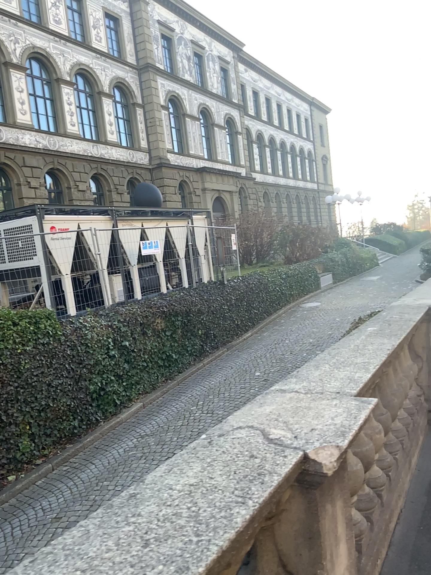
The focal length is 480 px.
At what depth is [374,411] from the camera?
288 centimetres

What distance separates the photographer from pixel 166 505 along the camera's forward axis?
1.02m

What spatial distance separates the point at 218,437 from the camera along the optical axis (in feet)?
4.50

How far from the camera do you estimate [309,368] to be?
2.10m

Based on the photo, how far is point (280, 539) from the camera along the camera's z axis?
1472mm

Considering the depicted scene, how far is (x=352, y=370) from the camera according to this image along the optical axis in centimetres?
205

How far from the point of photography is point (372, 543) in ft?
7.48

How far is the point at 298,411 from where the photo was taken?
1567 millimetres

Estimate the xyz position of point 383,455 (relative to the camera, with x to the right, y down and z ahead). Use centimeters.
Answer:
(102, 105, 287)

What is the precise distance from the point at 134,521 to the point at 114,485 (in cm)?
23

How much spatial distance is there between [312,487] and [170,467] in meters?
0.47

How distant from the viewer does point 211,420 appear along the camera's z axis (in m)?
1.56

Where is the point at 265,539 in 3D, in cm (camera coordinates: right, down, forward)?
(16, 80, 148)

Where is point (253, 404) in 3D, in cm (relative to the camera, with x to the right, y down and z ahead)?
(14, 43, 167)
